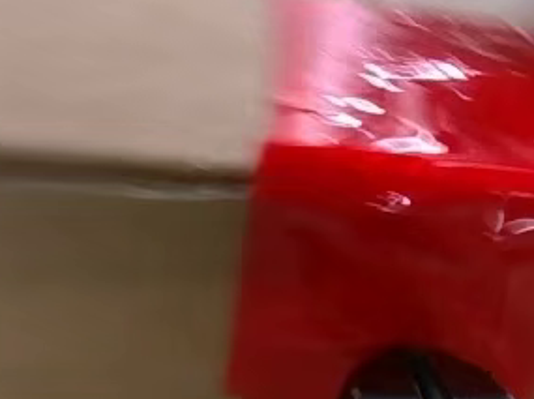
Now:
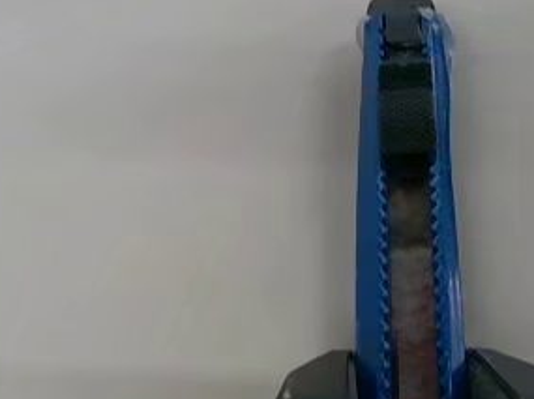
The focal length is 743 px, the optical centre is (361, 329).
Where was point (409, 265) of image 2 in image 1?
moved
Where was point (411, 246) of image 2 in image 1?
moved
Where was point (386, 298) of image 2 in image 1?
moved
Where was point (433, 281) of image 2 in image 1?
moved
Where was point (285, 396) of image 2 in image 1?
on the gripper
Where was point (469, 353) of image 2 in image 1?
on the gripper
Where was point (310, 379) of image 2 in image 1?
on the gripper
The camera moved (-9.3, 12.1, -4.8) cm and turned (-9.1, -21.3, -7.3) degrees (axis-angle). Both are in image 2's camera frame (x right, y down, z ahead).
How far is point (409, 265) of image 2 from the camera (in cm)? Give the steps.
Same point in image 1: it moved, so can't triangulate
Depth by eye ≈ 10.2 cm
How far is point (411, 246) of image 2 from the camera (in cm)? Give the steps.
Same point in image 1: it moved, so can't triangulate
Depth by eye ≈ 10.4 cm
